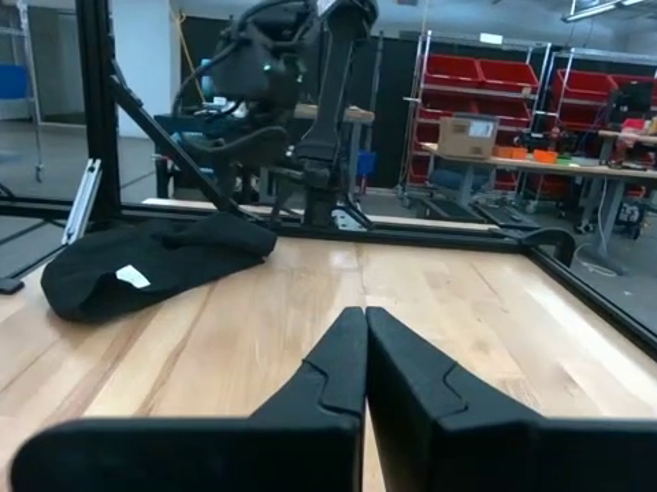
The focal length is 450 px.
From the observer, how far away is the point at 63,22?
4.222 metres

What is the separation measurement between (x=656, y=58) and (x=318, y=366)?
19.266 feet

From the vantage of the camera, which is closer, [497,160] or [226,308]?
[226,308]

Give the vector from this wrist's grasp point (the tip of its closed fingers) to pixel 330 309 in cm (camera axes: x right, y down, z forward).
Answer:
(-0.8, 5.5, 40.4)

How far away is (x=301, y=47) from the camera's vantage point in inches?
20.44

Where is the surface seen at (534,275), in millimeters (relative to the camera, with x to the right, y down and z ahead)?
(313, 45, 671)

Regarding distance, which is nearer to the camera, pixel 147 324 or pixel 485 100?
pixel 147 324

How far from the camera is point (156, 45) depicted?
4626mm

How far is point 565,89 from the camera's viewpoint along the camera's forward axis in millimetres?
4466

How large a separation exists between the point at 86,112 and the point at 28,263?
0.260 meters

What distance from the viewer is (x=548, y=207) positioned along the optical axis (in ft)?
14.840

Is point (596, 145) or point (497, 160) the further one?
point (596, 145)

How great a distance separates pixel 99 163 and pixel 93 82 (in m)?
0.122

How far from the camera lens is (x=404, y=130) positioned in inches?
183.89

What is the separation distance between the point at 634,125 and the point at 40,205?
464.3 cm

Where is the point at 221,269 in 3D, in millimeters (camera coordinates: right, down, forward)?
(-141, 32, 580)

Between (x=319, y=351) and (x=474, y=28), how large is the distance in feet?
17.409

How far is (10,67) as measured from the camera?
3.628 metres

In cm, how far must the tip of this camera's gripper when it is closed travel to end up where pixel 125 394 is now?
31.0

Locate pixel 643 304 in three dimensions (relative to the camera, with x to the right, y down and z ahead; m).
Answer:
(1.965, 0.363, 2.735)

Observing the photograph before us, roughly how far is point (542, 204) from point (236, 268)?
4590 millimetres

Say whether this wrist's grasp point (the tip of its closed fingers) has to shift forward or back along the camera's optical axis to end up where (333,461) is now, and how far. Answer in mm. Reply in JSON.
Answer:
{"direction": "back", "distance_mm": 74}

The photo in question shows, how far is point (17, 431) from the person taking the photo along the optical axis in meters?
0.300

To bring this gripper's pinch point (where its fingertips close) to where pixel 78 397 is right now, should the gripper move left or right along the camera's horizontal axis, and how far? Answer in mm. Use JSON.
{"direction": "left", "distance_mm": 205}

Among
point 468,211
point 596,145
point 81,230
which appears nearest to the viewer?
point 81,230

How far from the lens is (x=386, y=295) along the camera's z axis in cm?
56.1

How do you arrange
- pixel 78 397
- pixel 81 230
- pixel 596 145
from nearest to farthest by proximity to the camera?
pixel 78 397, pixel 81 230, pixel 596 145
